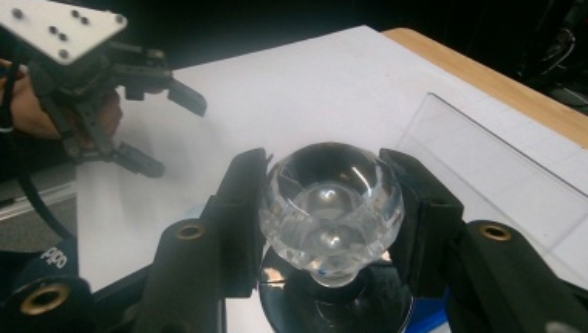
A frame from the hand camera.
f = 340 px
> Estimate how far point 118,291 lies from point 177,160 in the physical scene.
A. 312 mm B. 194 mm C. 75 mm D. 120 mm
A
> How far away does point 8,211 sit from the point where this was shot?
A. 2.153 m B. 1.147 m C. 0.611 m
B
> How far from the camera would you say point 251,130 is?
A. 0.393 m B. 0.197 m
A
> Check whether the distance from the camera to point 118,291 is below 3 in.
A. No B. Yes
B
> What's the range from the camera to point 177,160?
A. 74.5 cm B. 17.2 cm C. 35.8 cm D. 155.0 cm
C
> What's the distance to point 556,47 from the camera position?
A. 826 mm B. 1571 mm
B
